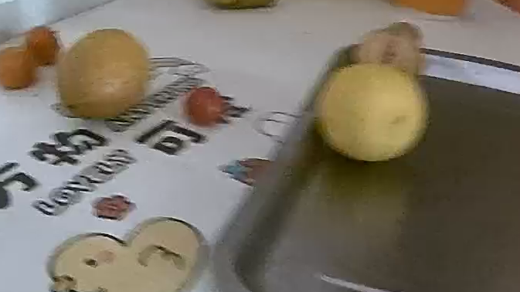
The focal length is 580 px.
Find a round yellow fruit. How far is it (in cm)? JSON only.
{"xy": [370, 112], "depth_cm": 27.8}
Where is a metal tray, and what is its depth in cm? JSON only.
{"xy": [488, 232], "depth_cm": 26.4}
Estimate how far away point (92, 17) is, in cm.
49.9
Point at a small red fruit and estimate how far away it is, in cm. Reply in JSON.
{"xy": [202, 104], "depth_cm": 34.2}
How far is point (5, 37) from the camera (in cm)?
46.0
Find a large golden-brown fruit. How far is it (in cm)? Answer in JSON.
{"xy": [103, 71], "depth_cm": 32.5}
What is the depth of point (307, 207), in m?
0.29
